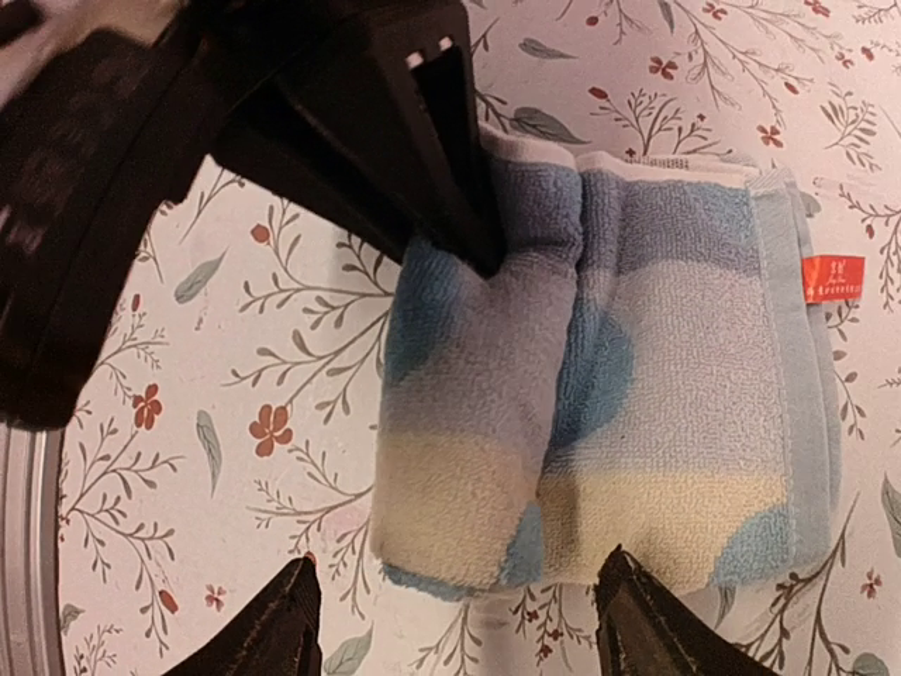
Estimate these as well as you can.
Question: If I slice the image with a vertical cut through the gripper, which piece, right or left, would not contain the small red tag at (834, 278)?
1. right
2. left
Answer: 2

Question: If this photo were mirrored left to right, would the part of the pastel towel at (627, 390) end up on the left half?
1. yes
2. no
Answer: 1

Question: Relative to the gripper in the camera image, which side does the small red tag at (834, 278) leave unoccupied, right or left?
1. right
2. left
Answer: 2

